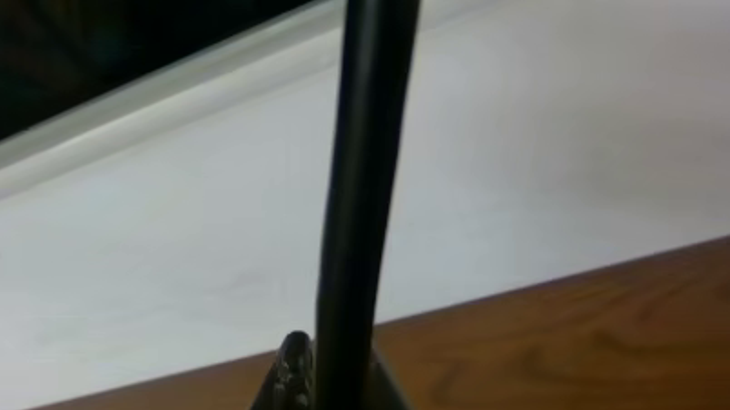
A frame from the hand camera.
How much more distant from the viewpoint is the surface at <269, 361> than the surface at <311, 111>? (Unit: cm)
27.5 cm
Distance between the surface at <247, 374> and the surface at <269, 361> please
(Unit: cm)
3.0 cm
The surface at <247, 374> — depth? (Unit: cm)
71.7 cm
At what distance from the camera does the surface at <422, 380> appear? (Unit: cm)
63.5 cm
